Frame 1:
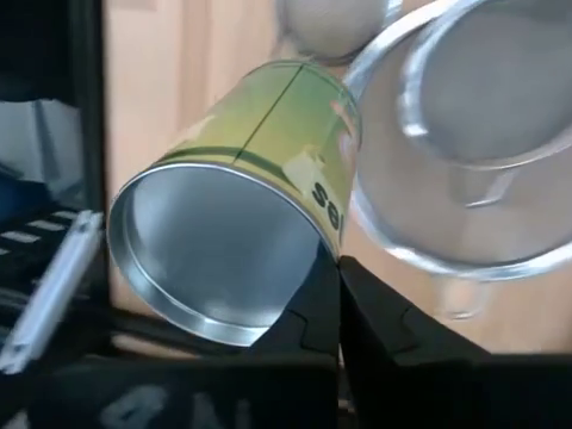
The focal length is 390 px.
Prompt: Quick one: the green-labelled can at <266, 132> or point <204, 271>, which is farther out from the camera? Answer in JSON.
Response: {"estimate": "point <204, 271>"}

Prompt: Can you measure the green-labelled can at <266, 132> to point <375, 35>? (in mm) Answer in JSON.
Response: {"estimate_mm": 194}

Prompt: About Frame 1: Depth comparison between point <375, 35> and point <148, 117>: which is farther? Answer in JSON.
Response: {"estimate": "point <148, 117>"}

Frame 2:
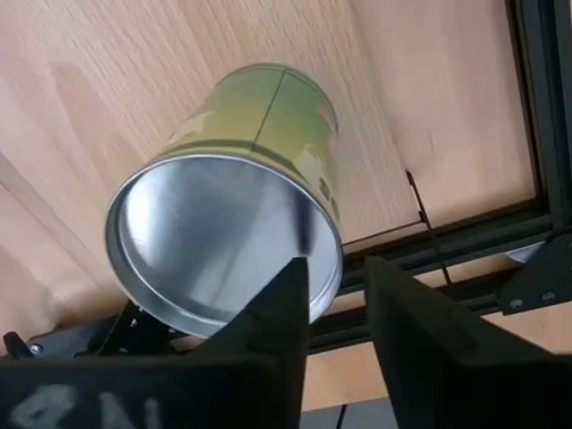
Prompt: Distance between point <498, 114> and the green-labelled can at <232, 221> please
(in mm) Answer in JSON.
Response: {"estimate_mm": 173}

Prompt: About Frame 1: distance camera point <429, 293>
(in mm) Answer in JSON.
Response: {"estimate_mm": 336}

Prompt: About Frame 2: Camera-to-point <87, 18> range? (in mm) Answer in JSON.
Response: {"estimate_mm": 168}

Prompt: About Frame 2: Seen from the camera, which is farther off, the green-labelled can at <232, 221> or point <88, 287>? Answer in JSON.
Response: {"estimate": "point <88, 287>"}

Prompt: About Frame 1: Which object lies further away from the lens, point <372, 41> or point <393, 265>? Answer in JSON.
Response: {"estimate": "point <393, 265>"}

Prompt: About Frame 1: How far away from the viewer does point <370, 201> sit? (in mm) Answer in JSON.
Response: {"estimate_mm": 254}

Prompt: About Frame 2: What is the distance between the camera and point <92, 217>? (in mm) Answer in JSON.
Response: {"estimate_mm": 228}

